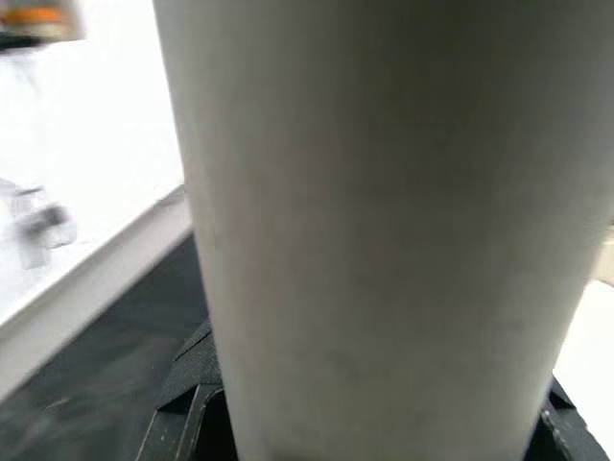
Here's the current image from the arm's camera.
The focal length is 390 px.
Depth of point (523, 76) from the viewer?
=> approx. 3.8 cm
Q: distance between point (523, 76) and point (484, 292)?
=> approx. 2.3 cm
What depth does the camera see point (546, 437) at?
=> approx. 6.1 cm
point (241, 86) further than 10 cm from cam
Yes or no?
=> no
